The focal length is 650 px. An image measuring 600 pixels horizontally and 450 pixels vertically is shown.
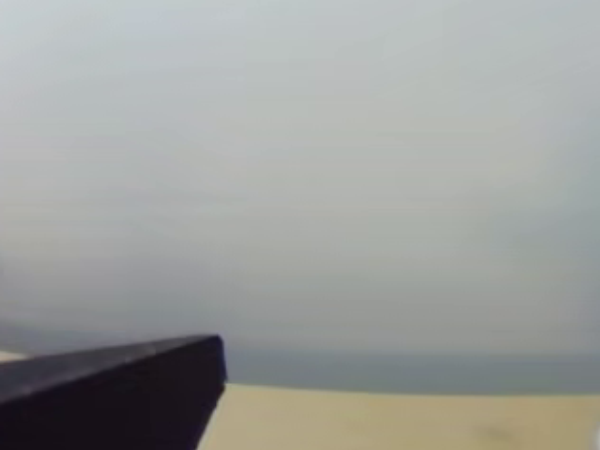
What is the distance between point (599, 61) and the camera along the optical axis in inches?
17.19

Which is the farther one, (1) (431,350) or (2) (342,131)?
(1) (431,350)

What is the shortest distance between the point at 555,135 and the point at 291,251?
273 mm

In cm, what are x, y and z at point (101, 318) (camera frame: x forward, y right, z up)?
(79.1, -25.2, -11.7)

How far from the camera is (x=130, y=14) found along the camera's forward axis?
1.788 feet

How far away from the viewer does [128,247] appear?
70.5cm

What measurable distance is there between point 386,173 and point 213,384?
455 millimetres

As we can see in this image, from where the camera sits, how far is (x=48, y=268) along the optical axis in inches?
30.68

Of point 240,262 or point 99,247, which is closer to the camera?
point 240,262

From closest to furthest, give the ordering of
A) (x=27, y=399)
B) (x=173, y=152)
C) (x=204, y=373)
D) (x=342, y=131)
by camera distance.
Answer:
(x=27, y=399) < (x=204, y=373) < (x=342, y=131) < (x=173, y=152)

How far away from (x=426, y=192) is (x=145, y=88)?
27.2 cm

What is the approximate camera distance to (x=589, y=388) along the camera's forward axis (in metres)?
0.607

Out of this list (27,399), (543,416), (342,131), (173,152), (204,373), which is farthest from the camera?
(173,152)

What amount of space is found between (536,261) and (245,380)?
0.378 meters

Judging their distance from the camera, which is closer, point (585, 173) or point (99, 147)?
point (585, 173)

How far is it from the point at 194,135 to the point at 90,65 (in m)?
0.126

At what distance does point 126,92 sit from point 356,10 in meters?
0.240

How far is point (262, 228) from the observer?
626 millimetres

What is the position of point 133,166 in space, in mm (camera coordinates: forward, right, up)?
(639, -168, 57)

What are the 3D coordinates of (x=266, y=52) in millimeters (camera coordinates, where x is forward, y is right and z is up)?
(524, -30, 140)

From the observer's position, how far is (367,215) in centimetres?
57.9

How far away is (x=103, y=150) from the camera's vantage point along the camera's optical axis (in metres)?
0.642

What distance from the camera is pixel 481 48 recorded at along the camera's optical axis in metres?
0.462
